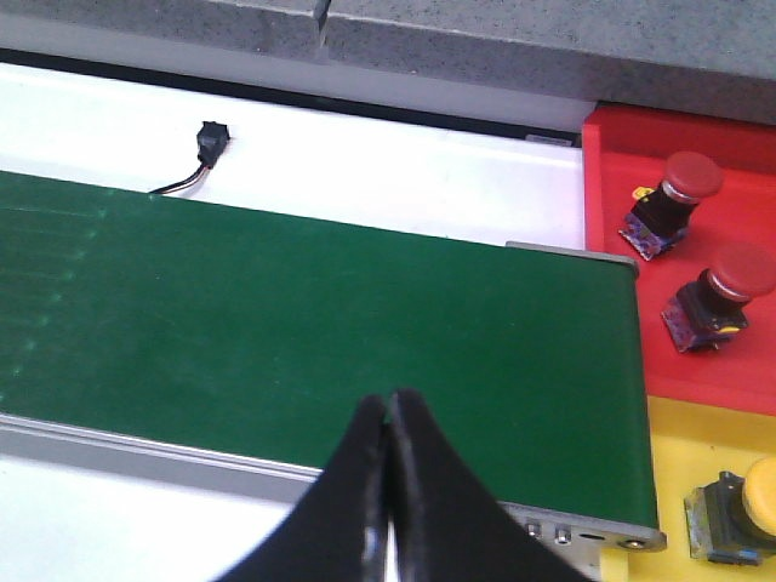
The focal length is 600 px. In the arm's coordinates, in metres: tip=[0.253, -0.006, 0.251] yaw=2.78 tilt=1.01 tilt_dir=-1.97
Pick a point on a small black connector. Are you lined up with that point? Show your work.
Small black connector: pixel (214, 138)
Going straight down, the gripper lands: below the image
Gap right in the image ≈ -0.131 m
Gap up in the image ≈ 0.336 m
Image right, in the arm's axes = (cos(yaw), sin(yaw)) = (cos(2.78), sin(2.78)) = (-0.935, 0.354)
Image up, in the arm's axes = (-sin(yaw), cos(yaw)) = (-0.354, -0.935)
Move = gap right * image right + gap up * image up = -0.131 * (-0.935, 0.354) + 0.336 * (-0.354, -0.935) = (0.004, -0.361) m
New position = tip + move = (0.253, -0.006) + (0.004, -0.361) = (0.257, -0.367) m
Distance to move = sqrt(0.004^2 + (-0.361)^2) = 0.361 m
Lined up (within 0.02 m)? 0.361 >= 0.02, so no
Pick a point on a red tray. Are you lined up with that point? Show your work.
Red tray: pixel (628, 142)
Going straight down, the gripper lands: below the image
Gap right in the image ≈ 0.205 m
Gap up in the image ≈ 0.338 m
Image right, in the arm's axes = (cos(yaw), sin(yaw)) = (cos(2.78), sin(2.78)) = (-0.935, 0.354)
Image up, in the arm's axes = (-sin(yaw), cos(yaw)) = (-0.354, -0.935)
Move = gap right * image right + gap up * image up = 0.205 * (-0.935, 0.354) + 0.338 * (-0.354, -0.935) = (-0.311, -0.243) m
New position = tip + move = (0.253, -0.006) + (-0.311, -0.243) = (-0.058, -0.249) m
Distance to move = sqrt((-0.311)^2 + (-0.243)^2) = 0.395 m
Lined up (within 0.02 m)? 0.395 >= 0.02, so no
